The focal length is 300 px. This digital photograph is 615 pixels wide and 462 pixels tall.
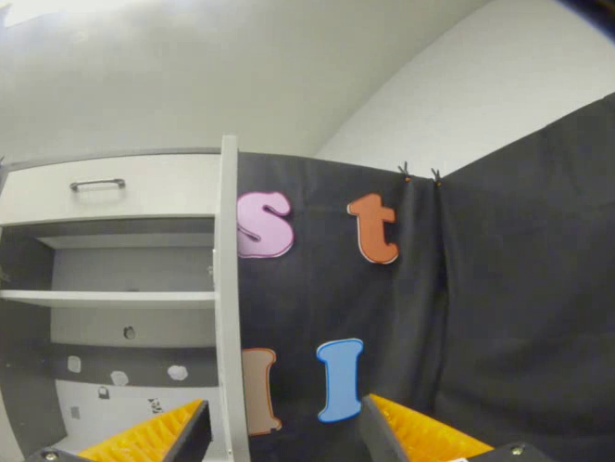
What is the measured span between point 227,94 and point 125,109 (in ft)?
2.46

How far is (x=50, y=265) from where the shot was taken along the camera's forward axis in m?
0.55

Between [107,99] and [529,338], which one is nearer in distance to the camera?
[529,338]

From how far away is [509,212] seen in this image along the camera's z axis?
0.79 meters

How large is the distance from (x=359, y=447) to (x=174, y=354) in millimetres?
670

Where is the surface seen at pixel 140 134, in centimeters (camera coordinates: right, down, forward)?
(-130.2, -95.1, 198.1)

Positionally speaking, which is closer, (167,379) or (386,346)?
(167,379)

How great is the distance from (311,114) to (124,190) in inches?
79.64

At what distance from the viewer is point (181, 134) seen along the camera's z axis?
2124 millimetres

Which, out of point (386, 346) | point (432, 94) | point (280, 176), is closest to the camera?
point (386, 346)

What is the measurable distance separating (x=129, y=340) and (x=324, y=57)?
196.5 centimetres

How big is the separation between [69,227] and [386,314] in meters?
0.88

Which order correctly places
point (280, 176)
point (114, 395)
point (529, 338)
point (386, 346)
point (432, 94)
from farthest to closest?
1. point (432, 94)
2. point (280, 176)
3. point (386, 346)
4. point (529, 338)
5. point (114, 395)

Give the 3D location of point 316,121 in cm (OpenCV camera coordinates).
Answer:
(8.9, -103.1, 228.7)

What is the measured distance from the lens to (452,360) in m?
0.79

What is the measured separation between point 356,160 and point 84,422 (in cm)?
211.2

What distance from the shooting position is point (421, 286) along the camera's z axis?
89.6cm

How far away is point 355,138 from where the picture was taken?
207.5 centimetres

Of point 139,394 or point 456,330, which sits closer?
point 139,394

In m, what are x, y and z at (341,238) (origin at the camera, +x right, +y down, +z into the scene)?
(0.104, 0.026, 0.889)

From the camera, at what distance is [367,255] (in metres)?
0.89

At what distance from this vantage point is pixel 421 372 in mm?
800

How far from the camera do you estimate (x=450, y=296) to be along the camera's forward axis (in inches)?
35.47
